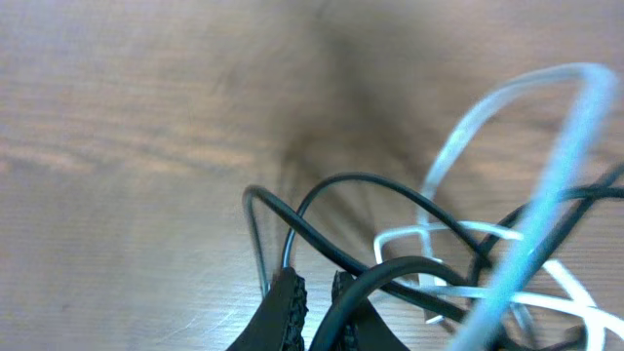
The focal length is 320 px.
Prompt: Taking 50 centimetres as the threshold, is the point at x=230, y=313 beyond it from the camera? Reply YES or NO.
Response: NO

Prompt: Taking 30 centimetres as the threshold, is the point at x=534, y=321 beyond it from the camera? Reply YES or NO.
Response: NO

Prompt: Taking 30 centimetres as the threshold, is the point at x=54, y=172 beyond it from the camera? Reply YES or NO.
Response: NO

Prompt: Taking 9.2 centimetres as the threshold, is the point at x=80, y=229 beyond it from the camera? Reply YES or NO.
Response: YES

Prompt: Taking 37 centimetres as the threshold, is the point at x=446, y=223 beyond it from the camera? Reply YES or NO.
Response: NO

Prompt: Taking 10 centimetres as the threshold, is the point at x=198, y=90 beyond it from the camera? Reply YES or NO.
Response: YES

Prompt: Could you estimate how far the point at x=476, y=251 is from the camera?
Response: 21.7 centimetres

